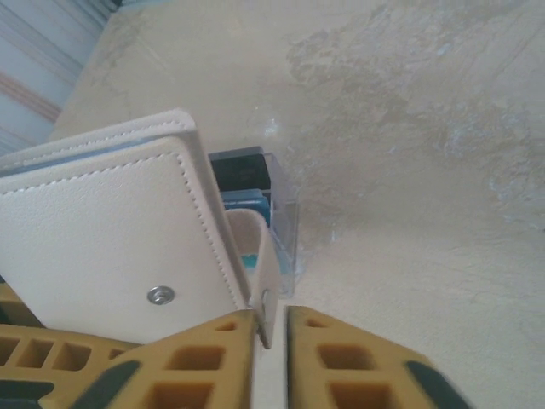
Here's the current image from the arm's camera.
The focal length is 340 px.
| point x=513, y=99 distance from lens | 28.6 cm. |
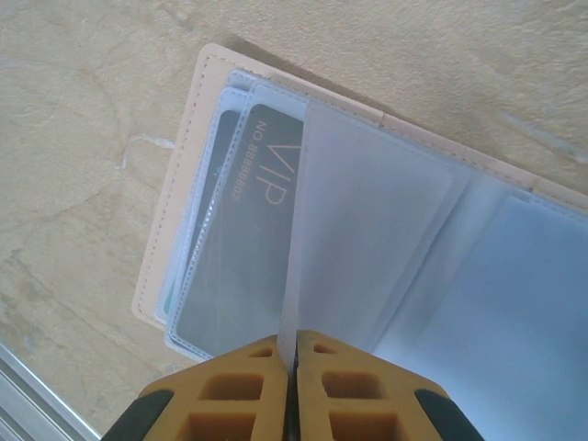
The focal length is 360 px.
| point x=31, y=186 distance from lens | 15.7 cm. |
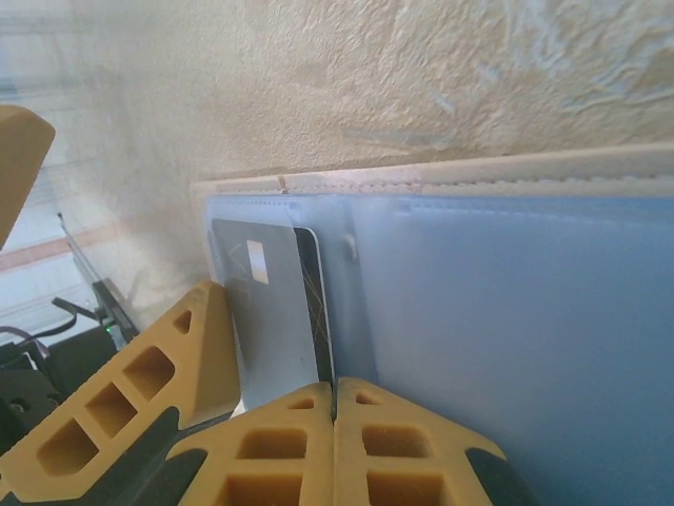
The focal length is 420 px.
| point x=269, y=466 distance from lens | 6.0 cm. |
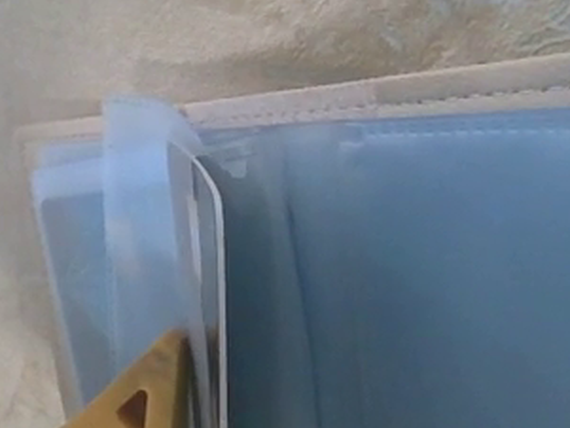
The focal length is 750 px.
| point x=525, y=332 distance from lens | 8.7 cm. |
